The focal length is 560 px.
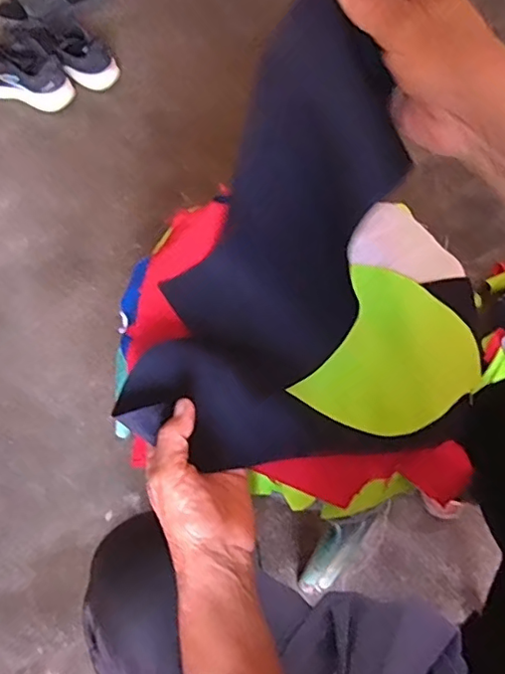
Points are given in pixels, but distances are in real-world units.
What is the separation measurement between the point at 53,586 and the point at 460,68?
781 millimetres

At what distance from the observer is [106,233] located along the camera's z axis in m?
1.04

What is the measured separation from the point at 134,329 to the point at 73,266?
576mm

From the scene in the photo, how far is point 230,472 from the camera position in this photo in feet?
1.35

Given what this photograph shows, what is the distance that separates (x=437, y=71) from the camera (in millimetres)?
268

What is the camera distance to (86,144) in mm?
1140

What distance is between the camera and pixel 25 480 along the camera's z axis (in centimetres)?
82.5

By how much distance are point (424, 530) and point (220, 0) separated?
4.148 feet

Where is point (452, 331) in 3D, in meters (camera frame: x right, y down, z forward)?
(0.174, -0.005, 0.489)

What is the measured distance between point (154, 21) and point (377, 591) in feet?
4.28

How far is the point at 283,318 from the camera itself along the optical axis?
1.397ft

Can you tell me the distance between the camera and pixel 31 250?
1.01 metres

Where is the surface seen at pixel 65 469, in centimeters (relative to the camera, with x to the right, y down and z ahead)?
(-28.2, 20.0, 83.5)

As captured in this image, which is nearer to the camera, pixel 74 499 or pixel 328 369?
pixel 328 369

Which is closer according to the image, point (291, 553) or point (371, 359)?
point (371, 359)

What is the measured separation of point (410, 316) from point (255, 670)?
0.29 metres

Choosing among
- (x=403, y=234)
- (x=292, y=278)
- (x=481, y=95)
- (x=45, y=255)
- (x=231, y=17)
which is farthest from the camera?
(x=231, y=17)

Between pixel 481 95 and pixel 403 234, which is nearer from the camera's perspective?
pixel 481 95

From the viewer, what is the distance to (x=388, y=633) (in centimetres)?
36.4

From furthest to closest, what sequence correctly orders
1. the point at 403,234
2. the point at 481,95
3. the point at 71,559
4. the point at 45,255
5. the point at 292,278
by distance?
the point at 45,255 > the point at 71,559 > the point at 403,234 > the point at 292,278 > the point at 481,95

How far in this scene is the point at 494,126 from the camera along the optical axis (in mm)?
274

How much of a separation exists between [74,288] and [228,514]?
0.70m

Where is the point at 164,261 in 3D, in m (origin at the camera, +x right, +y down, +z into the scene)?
(-0.082, -0.070, 0.516)
